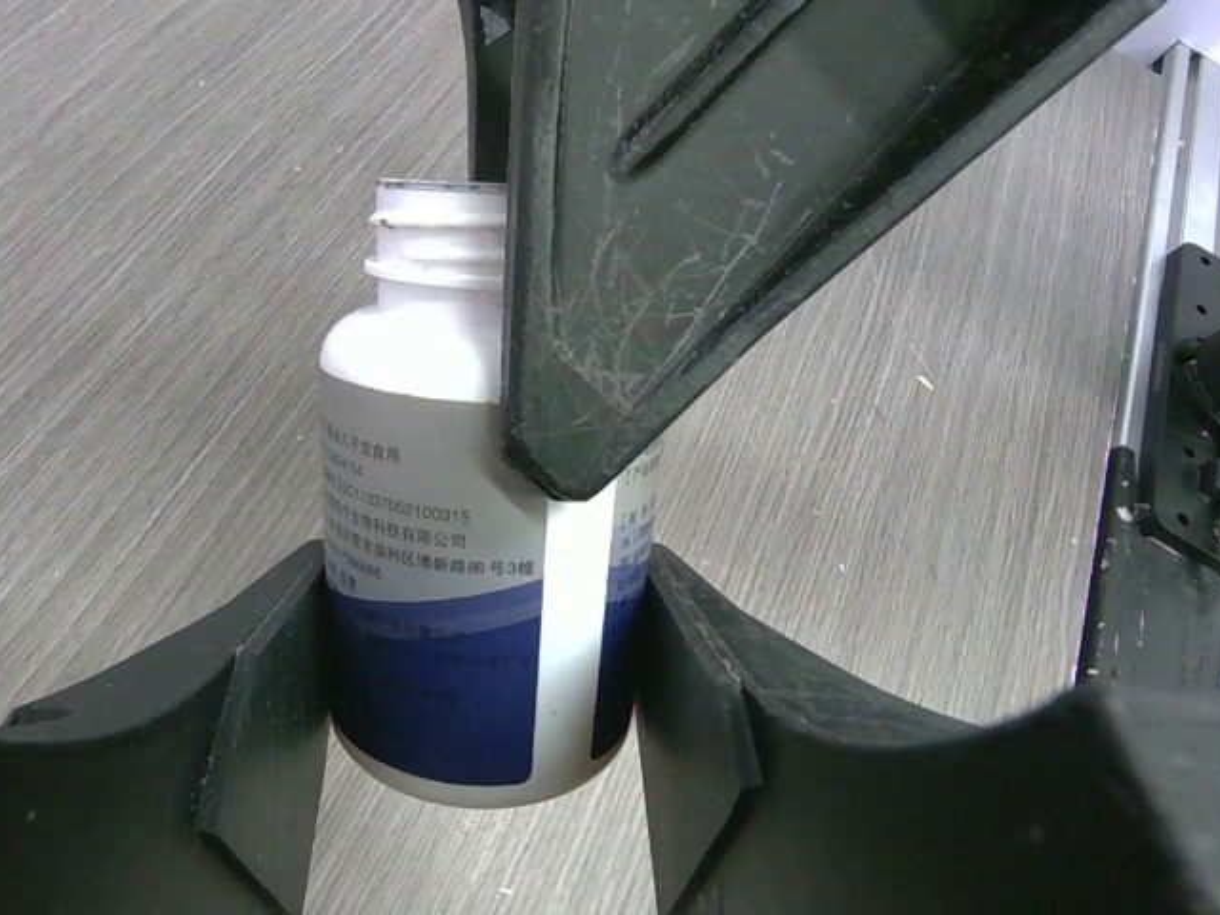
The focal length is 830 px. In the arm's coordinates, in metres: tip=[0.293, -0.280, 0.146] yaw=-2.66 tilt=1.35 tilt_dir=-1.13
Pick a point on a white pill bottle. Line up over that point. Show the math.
White pill bottle: pixel (487, 576)
Going straight down, the gripper lands at: (477, 561)
Error right in the picture ≈ -0.006 m
Error up in the picture ≈ -0.017 m
Picture right, in the arm's axes = (cos(yaw), sin(yaw)) = (cos(-2.66), sin(-2.66)) = (-0.886, -0.463)
Picture up, in the arm's axes = (-sin(yaw), cos(yaw)) = (0.463, -0.886)
Move = error right · picture right + error up · picture up = -0.006 · (-0.886, -0.463) + (-0.017) · (0.463, -0.886) = (-0.003, 0.018) m
Goal = tip + move = (0.293, -0.280) + (-0.003, 0.018) = (0.290, -0.262) m
Distance to move = √((-0.003)² + 0.018²) = 0.018 m
Lined up before the move (within 0.02 m)? 0.018 < 0.02, so yes
